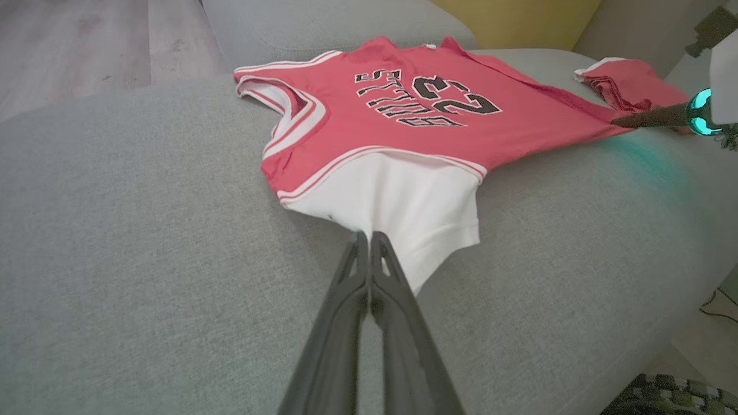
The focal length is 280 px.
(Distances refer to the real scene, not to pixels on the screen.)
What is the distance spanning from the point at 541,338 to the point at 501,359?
38 mm

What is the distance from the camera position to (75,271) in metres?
0.173

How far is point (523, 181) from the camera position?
27.3cm

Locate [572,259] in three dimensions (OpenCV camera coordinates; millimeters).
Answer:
(173, 34, 233)

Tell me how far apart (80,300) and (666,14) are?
1154mm

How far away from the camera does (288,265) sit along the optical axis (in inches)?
7.56

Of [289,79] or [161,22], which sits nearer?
[289,79]

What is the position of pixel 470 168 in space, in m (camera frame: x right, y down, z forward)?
(0.073, -0.036, 0.200)

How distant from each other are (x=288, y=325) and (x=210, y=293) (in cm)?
5.3

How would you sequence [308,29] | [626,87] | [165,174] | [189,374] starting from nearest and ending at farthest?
[189,374] → [165,174] → [626,87] → [308,29]

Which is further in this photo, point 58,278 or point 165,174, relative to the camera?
point 165,174

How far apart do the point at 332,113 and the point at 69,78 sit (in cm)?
129.9

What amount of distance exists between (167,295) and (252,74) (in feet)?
0.902

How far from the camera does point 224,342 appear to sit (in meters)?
0.159

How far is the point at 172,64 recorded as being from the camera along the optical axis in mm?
1072

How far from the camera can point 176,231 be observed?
0.197m

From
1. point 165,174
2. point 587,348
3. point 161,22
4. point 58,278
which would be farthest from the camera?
point 161,22

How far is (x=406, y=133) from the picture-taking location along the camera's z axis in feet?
0.883

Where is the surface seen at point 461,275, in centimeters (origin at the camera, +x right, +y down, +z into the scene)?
(6.9, 4.2, 20.8)

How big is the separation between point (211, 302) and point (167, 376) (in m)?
0.043

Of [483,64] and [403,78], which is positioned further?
[483,64]

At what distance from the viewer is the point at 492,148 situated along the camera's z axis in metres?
0.264

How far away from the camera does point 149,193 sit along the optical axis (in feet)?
0.705
